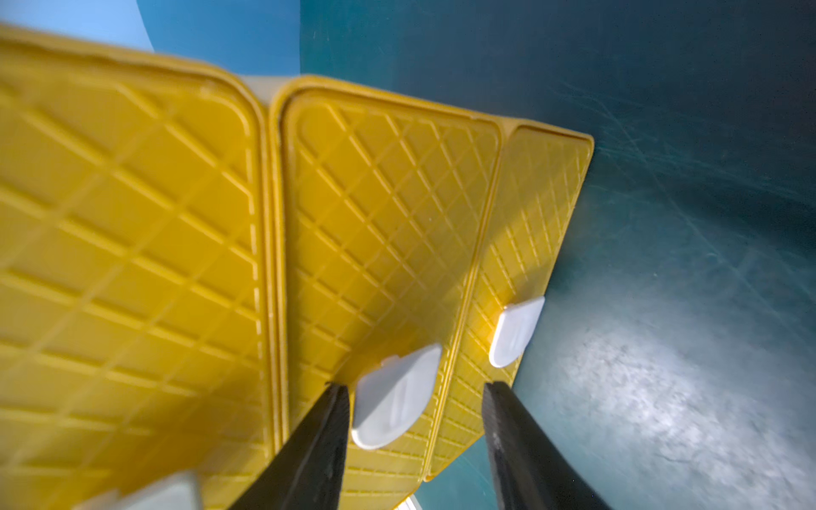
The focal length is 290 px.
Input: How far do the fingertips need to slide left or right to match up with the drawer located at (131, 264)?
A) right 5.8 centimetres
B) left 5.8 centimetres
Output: B
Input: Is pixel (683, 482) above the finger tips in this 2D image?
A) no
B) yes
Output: A
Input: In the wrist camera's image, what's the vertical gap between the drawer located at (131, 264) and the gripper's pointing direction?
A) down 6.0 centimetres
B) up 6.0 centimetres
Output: B
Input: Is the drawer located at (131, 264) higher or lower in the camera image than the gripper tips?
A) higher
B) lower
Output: A
